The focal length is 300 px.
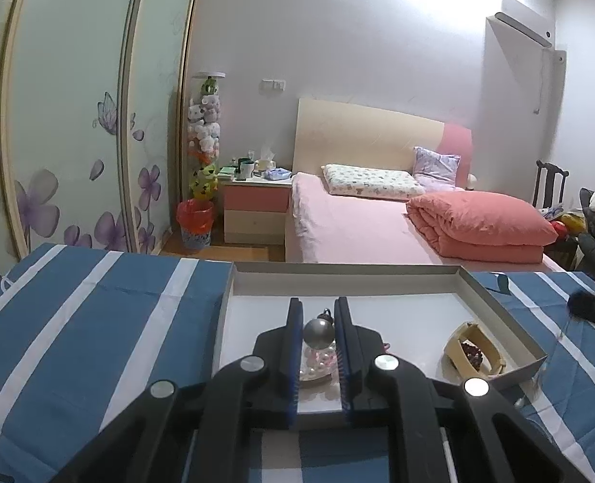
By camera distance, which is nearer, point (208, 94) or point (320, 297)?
point (320, 297)

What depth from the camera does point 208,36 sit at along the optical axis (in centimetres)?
171.9

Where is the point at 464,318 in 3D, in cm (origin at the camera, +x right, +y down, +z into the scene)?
(21.3, 10.1, 32.7)

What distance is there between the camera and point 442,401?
0.064 metres

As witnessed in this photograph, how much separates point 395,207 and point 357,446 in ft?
5.345

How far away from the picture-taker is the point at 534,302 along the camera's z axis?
0.360 meters

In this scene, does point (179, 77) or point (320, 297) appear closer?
point (320, 297)

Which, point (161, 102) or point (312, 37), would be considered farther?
point (312, 37)

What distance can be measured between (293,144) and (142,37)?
1329mm

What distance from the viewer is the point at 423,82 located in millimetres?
1933

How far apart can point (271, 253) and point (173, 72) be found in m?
1.446

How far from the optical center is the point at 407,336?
29.7 centimetres

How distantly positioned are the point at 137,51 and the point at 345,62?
1.447 m

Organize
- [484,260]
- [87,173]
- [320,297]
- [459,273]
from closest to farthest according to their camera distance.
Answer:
[320,297], [459,273], [87,173], [484,260]

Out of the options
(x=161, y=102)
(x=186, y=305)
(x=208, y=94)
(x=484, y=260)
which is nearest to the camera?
(x=186, y=305)

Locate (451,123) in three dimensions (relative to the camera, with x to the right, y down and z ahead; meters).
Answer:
(1.265, -0.987, 2.070)

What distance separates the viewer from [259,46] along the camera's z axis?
1791 mm

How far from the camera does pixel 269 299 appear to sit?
0.346m

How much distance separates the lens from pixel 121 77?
1062mm

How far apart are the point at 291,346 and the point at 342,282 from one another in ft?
0.944

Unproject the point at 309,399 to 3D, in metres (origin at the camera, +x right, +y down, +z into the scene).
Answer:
(0.008, 0.131, 0.220)

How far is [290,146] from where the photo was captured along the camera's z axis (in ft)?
6.937

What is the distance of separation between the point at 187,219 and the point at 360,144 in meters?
1.330
